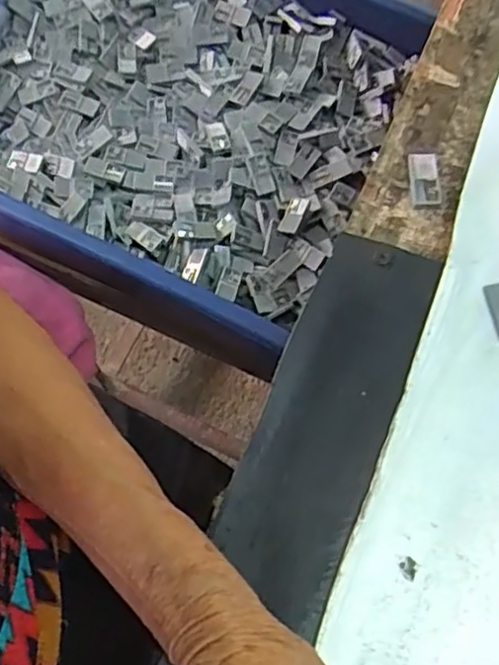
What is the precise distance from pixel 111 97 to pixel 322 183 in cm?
17.5

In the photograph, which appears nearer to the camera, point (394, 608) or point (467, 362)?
point (394, 608)

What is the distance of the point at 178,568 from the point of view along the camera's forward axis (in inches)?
8.20

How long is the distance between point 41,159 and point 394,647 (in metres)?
0.399

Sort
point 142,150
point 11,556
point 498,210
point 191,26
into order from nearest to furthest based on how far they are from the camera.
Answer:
point 11,556 < point 498,210 < point 142,150 < point 191,26

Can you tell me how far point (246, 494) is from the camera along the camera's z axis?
0.260m

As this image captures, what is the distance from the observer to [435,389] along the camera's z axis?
0.924ft

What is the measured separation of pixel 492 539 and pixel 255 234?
261 millimetres

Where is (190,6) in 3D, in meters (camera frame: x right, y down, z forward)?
(-0.047, -0.249, 0.546)

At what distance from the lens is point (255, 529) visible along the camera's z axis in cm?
25.5

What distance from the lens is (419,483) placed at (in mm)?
267

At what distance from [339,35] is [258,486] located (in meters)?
0.399

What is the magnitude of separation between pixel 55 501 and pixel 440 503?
0.155 m

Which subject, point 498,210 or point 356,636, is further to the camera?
point 498,210

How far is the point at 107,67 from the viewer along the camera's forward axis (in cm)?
52.7

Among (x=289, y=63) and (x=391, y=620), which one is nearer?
(x=391, y=620)

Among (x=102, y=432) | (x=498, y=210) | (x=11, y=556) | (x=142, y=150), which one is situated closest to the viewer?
(x=102, y=432)

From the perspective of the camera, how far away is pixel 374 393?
275mm

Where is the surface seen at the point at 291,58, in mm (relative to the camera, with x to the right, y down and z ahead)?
(30, -198, 517)

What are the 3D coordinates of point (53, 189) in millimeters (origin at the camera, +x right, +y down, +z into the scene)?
(-139, -99, 477)

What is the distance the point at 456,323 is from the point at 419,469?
0.067 m

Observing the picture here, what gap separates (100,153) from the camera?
48.2 cm

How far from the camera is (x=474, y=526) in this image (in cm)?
26.7
